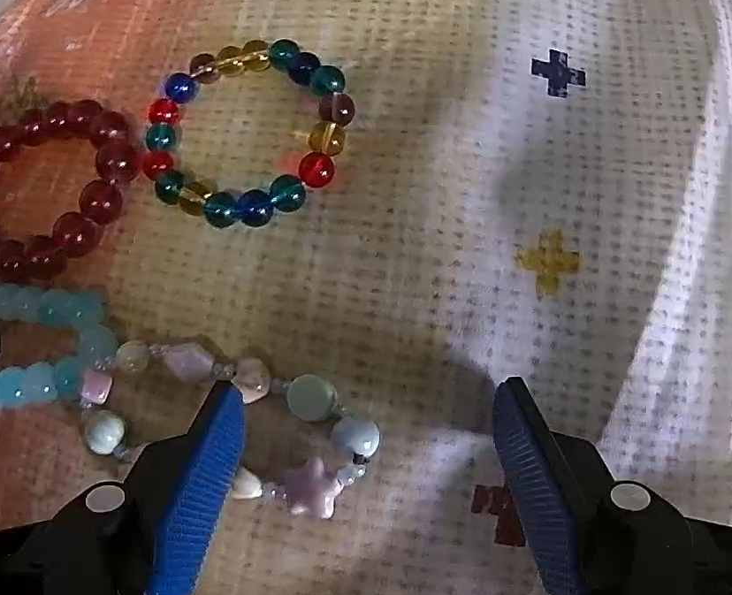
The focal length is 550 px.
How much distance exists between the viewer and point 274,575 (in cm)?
11.4

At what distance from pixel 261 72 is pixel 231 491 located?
0.385ft

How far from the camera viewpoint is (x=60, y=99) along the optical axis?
0.534 feet

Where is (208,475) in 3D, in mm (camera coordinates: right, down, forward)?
(-29, 33, 94)

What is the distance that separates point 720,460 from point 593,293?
0.176 ft

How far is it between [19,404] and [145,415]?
45mm

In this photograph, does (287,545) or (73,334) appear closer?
(287,545)

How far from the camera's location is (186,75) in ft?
0.50

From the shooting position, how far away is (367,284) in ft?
0.43

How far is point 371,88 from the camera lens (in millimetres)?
144

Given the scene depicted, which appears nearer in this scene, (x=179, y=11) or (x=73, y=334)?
(x=73, y=334)

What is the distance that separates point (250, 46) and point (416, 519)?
0.14m

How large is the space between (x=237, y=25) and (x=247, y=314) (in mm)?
97

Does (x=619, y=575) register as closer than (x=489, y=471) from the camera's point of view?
Yes

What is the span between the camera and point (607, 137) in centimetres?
13.1

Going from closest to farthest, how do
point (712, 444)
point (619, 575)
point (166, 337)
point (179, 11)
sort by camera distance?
point (619, 575) < point (712, 444) < point (166, 337) < point (179, 11)

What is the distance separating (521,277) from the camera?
12.5 cm

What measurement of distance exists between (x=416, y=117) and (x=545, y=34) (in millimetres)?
50

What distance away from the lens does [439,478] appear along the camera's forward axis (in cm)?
11.6

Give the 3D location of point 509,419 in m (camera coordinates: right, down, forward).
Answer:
(0.029, 0.025, 0.106)

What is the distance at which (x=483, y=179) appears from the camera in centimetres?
13.3

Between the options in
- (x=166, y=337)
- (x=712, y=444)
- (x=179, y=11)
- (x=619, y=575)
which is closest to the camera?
(x=619, y=575)

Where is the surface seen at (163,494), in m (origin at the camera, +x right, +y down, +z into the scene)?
(-0.033, 0.032, 0.080)
